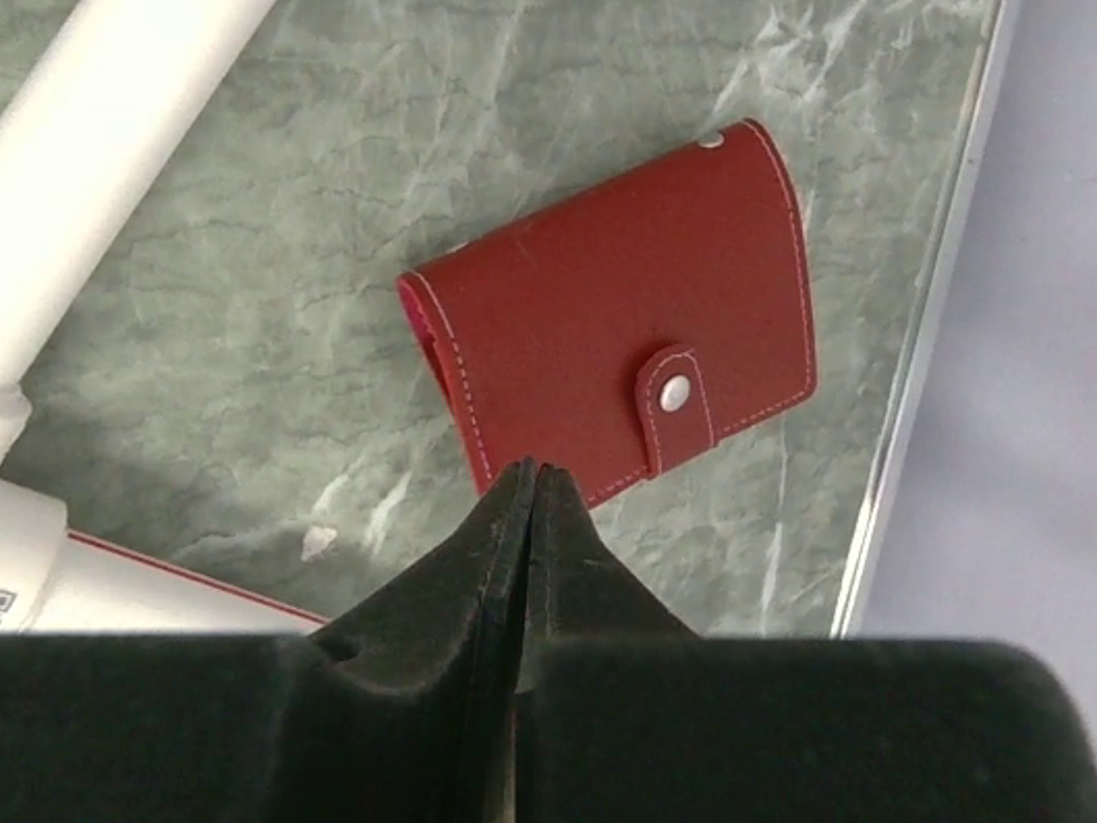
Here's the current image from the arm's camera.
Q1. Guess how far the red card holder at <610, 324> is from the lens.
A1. 215 mm.

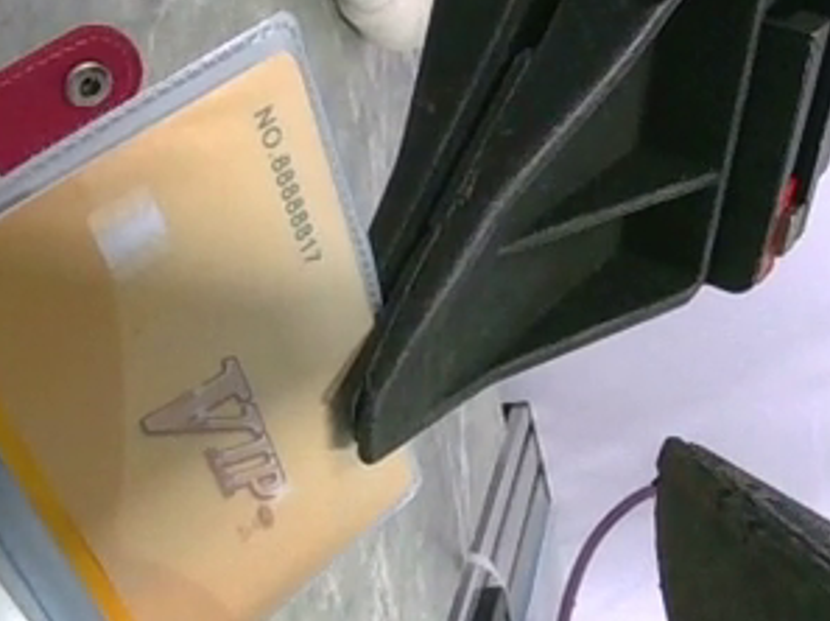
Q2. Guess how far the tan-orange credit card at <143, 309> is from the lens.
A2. 149 mm.

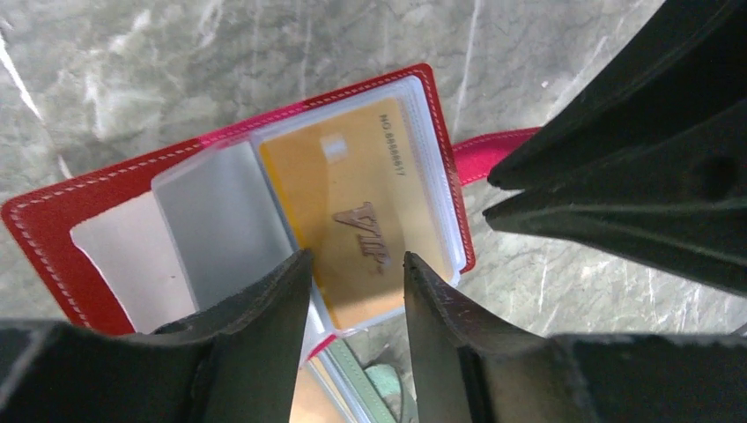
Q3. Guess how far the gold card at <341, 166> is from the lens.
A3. 145 mm.

